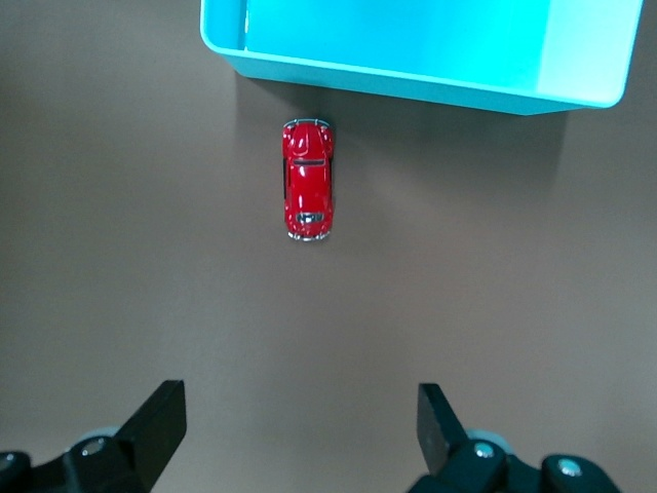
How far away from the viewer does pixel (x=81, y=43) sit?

34.8 cm or so.

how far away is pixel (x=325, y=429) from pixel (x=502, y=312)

It comes to 23.5 cm.

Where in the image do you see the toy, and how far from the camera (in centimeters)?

(x=309, y=179), 36.3 cm

